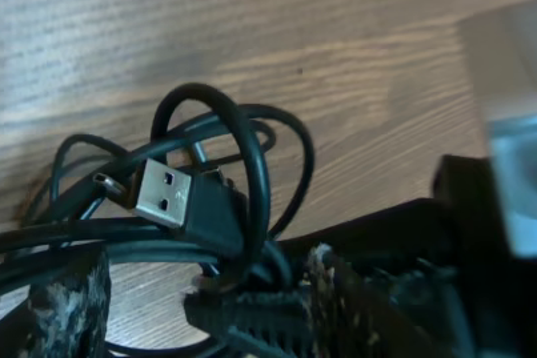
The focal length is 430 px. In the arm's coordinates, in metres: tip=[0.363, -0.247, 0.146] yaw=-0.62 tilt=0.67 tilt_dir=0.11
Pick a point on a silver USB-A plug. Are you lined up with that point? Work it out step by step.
Silver USB-A plug: at (161, 192)
Spot straight below the gripper: (150, 230)
Gap right in the image: about 0.000 m
Gap up in the image: about 0.011 m
Image right, in the arm's axes = (cos(yaw), sin(yaw)) = (cos(-0.62), sin(-0.62)) = (0.814, -0.581)
Image up, in the arm's axes = (-sin(yaw), cos(yaw)) = (0.581, 0.814)
Move = gap right * image right + gap up * image up = 0.000 * (0.814, -0.581) + 0.011 * (0.581, 0.814) = (0.006, 0.009) m
Goal = tip + move = (0.363, -0.247) + (0.006, 0.009) = (0.369, -0.238) m
Distance to move = sqrt(0.006^2 + 0.009^2) = 0.011 m
Lined up (within 0.02 m)? 0.011 < 0.02, so yes
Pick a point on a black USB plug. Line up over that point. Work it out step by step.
Black USB plug: at (188, 202)
Spot straight below the gripper: (150, 230)
Gap right in the image: about 0.007 m
Gap up in the image: about 0.009 m
Image right, in the arm's axes = (cos(yaw), sin(yaw)) = (cos(-0.62), sin(-0.62)) = (0.814, -0.581)
Image up, in the arm's axes = (-sin(yaw), cos(yaw)) = (0.581, 0.814)
Move = gap right * image right + gap up * image up = 0.007 * (0.814, -0.581) + 0.009 * (0.581, 0.814) = (0.011, 0.003) m
Goal = tip + move = (0.363, -0.247) + (0.011, 0.003) = (0.374, -0.244) m
Distance to move = sqrt(0.011^2 + 0.003^2) = 0.011 m
Lined up to begin with (within 0.02 m)? 0.011 < 0.02, so yes
